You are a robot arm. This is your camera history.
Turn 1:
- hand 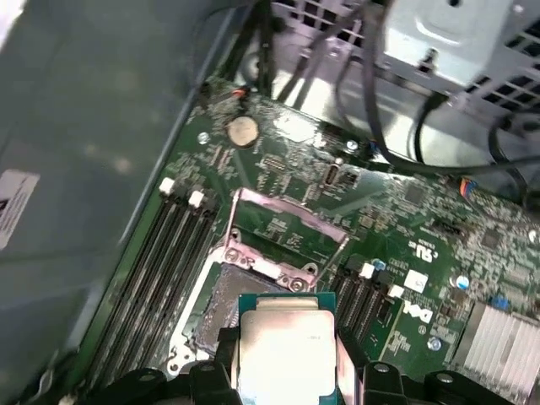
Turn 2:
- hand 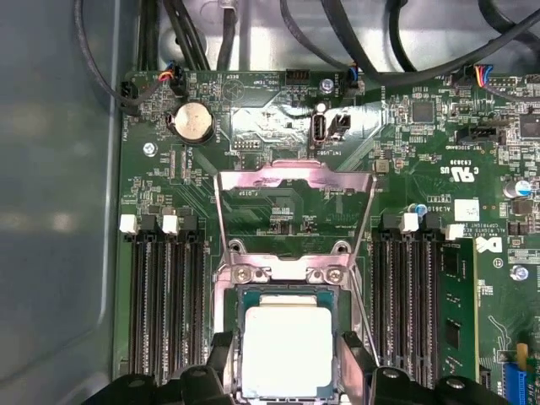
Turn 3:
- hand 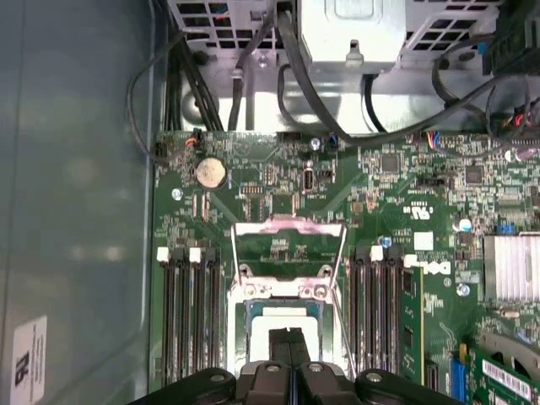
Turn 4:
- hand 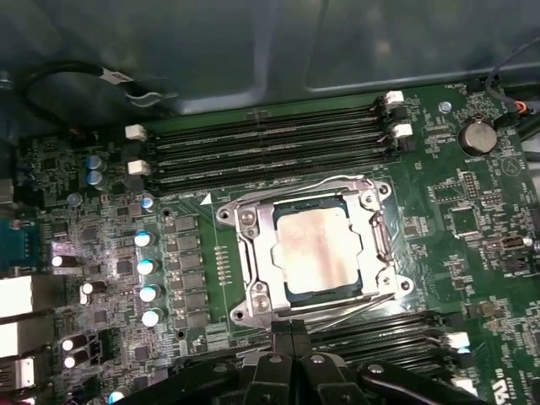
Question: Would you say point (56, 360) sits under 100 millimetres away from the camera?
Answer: no

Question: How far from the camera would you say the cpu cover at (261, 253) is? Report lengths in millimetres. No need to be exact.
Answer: 181

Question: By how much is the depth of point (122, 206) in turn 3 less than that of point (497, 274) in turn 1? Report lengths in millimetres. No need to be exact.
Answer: 30

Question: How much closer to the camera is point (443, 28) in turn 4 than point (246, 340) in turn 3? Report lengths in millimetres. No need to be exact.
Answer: 60

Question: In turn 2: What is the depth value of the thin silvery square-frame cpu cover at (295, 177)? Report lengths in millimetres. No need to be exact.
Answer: 177

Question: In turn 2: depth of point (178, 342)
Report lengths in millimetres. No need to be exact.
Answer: 171

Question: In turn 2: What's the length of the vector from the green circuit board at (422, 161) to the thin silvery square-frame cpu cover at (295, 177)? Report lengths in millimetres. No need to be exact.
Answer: 68

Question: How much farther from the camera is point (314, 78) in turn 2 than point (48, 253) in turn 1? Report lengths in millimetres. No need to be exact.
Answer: 32

